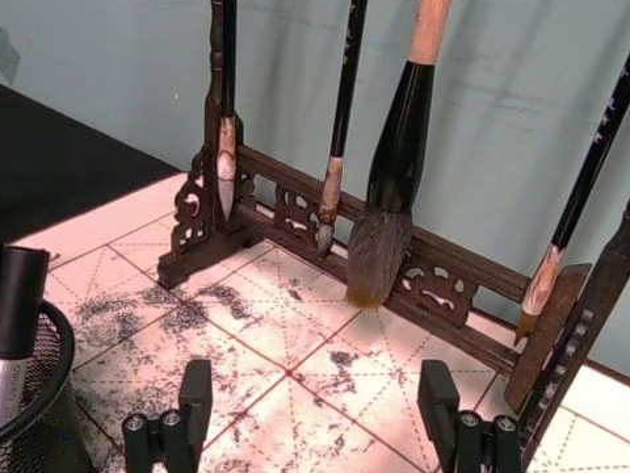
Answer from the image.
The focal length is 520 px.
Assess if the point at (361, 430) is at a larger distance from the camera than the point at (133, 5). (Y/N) N
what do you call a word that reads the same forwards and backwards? it's called a palindrome.
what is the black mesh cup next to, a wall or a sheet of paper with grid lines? the black mesh cup is next to the sheet with grid lines.
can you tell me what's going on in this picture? calligraphy-style brushes hang from a dark carved wooden rack over ink-smudged gridded paper, with a black mesh cup off to the left and two black gripper fingers at the bottom.
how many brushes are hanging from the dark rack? four brushes
